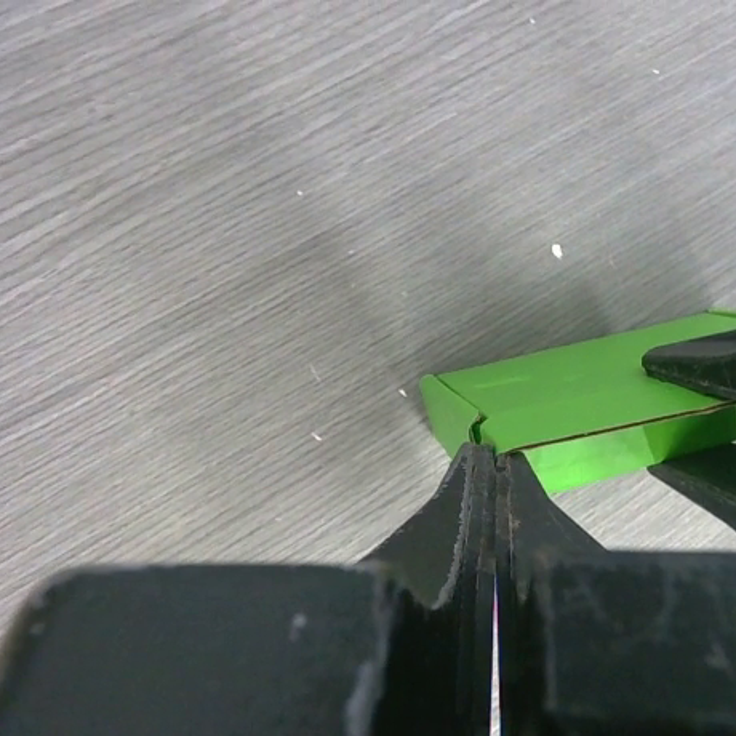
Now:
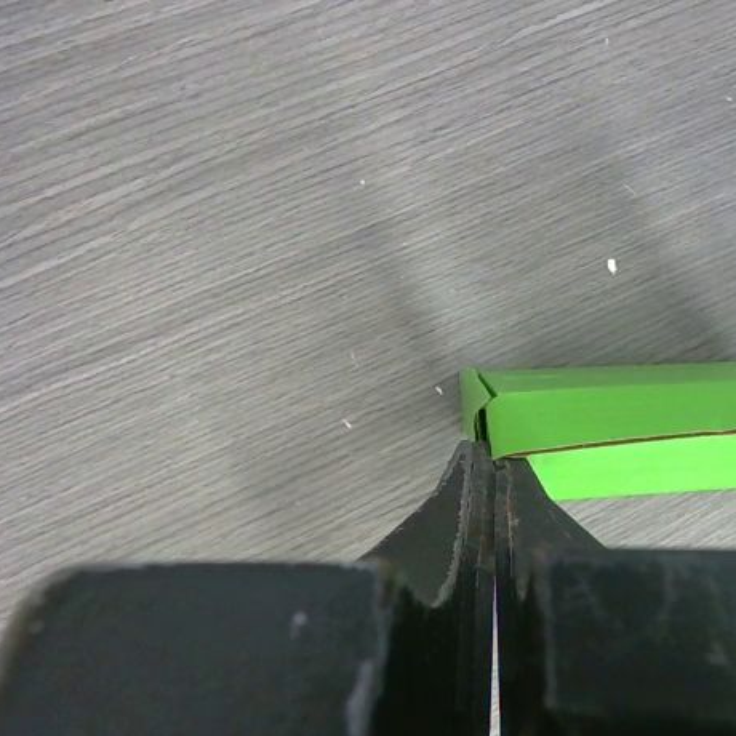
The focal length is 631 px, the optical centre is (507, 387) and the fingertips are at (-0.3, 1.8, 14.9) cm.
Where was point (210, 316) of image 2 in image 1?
[162, 347]
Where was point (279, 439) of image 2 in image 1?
[250, 460]
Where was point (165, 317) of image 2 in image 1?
[114, 354]
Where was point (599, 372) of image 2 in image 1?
[557, 361]
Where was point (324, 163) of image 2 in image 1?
[258, 177]
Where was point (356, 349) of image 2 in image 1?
[316, 363]
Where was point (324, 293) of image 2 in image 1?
[276, 311]
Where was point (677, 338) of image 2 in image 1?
[625, 314]
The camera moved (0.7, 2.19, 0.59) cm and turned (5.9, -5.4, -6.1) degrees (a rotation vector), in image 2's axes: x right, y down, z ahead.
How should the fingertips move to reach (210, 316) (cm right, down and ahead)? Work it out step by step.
In image 1: (162, 347)
Lens distortion: small
Without the rotation = (162, 347) rotated by (-5.9, 5.4, 6.1) degrees = (239, 381)
Parallax in y = 381 - 316 = 65 px
Pixels from centre = 381 - 387 = -6 px
Depth = (focal length · move down - pixels from centre · move ahead) / parallax = (631 · 2.19 - (-6) · 0.59) / 65 = (1381.89 - (-3.54)) / 65 = 1385.43 / 65 = 21.3 cm
Right of the camera = (x - centre x) · depth / focal length = (210 - 507) · 21.3 / 631 = -10.0 cm
Down from the camera = (y - centre y) · depth / focal length = (316 - 387) · 21.3 / 631 = -2.4 cm
Offset = (right, down, depth) - fingertips = (-10.0, -2.4, 21.3) - (-0.3, 1.8, 14.9) = (-9.7, -4.2, 6.4) cm
Between the fingers? no
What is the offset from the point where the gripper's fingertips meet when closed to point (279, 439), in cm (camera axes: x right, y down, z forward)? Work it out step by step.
In image 1: (250, 460)
Lens distortion: small
Without the rotation = (250, 460) rotated by (-5.9, 5.4, 6.1) degrees = (304, 499)
Parallax in y = 499 - 439 = 60 px
Pixels from centre = 499 - 387 = 112 px
Depth = (focal length · move down - pixels from centre · move ahead) / parallax = (631 · 2.19 - 112 · 0.59) / 60 = (1381.89 - 66.08) / 60 = 1315.81 / 60 = 21.9 cm
Right of the camera = (x - centre x) · depth / focal length = (279 - 507) · 21.9 / 631 = -7.9 cm
Down from the camera = (y - centre y) · depth / focal length = (439 - 387) · 21.9 / 631 = 1.8 cm
Offset = (right, down, depth) - fingertips = (-7.9, 1.8, 21.9) - (-0.3, 1.8, 14.9) = (-7.6, 0.0, 7.0) cm
Between the fingers? no
